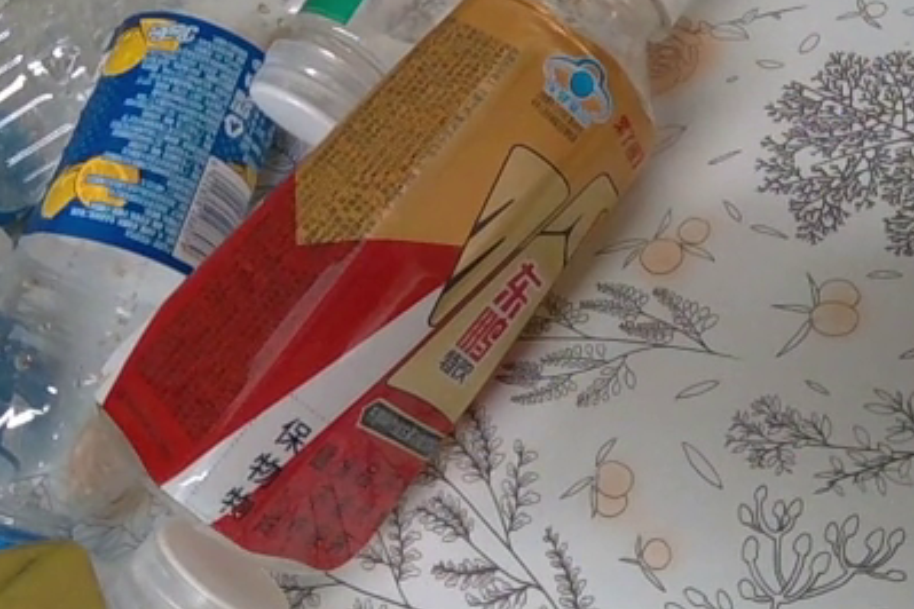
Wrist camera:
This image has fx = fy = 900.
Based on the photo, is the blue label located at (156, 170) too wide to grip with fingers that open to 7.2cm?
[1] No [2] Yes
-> 1
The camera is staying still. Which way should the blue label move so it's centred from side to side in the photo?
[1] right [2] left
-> 1
